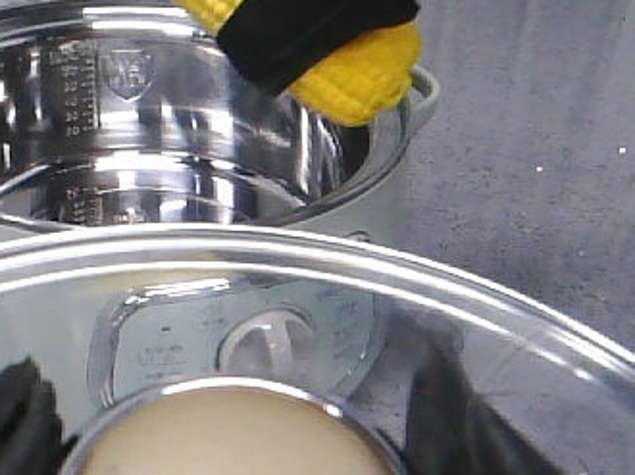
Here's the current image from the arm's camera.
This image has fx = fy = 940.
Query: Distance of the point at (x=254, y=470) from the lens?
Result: The camera is 95 mm from the point at (x=254, y=470).
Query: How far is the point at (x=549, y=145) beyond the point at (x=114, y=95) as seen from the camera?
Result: Estimated 202 mm.
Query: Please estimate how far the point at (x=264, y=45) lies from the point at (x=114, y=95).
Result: About 196 mm, straight-line.
